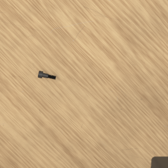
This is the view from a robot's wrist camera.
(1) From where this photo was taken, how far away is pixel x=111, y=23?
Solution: ~38.7 centimetres
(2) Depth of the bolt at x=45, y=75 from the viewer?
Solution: ~38.3 centimetres
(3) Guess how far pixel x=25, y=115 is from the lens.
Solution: ~39.5 centimetres
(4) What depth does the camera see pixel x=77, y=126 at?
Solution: ~40.1 centimetres
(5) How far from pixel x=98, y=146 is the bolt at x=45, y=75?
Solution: ~11.9 centimetres
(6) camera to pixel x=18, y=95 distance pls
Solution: ~39.1 centimetres
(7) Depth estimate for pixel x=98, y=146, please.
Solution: ~40.7 centimetres
